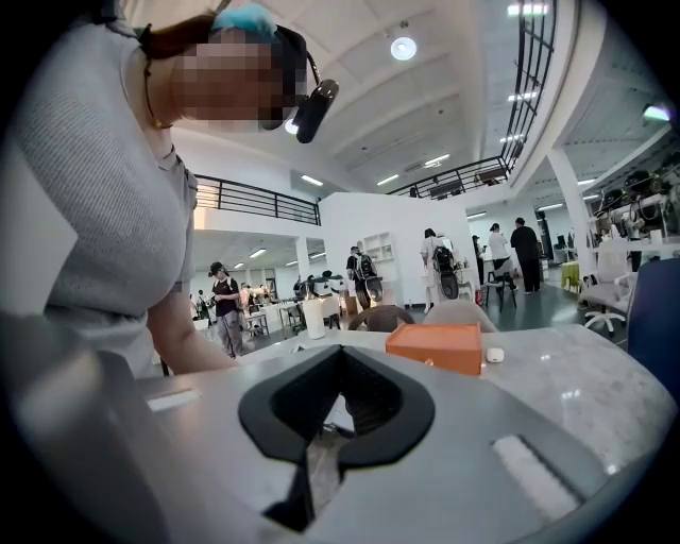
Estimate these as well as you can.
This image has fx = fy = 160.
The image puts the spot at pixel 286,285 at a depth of 8.41 meters.
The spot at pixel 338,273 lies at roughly 4.70 meters from the camera.
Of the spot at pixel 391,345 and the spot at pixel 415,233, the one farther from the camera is the spot at pixel 415,233.
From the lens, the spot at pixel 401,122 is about 4.36 meters away.
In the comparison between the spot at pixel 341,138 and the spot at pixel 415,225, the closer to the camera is the spot at pixel 415,225.
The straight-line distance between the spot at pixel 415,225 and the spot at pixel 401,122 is 4.35 meters.
